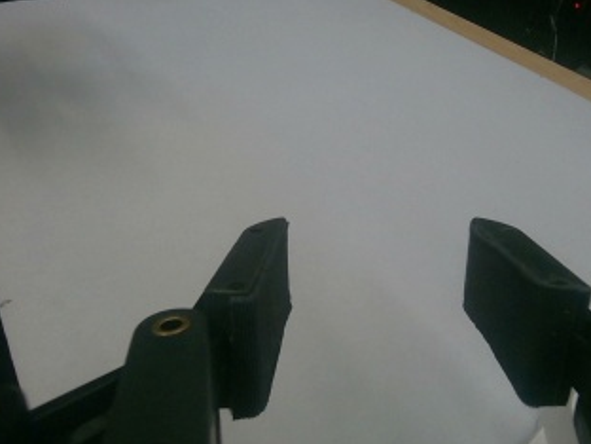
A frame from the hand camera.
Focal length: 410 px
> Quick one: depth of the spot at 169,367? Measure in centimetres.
5.9 cm
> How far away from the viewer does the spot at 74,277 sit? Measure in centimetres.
23.3 cm
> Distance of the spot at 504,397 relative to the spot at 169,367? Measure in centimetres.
18.6 cm
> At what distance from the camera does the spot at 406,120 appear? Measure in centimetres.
35.3 cm
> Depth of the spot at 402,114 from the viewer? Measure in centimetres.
35.9 cm
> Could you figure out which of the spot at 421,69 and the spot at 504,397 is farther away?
the spot at 421,69
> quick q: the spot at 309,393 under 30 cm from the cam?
yes
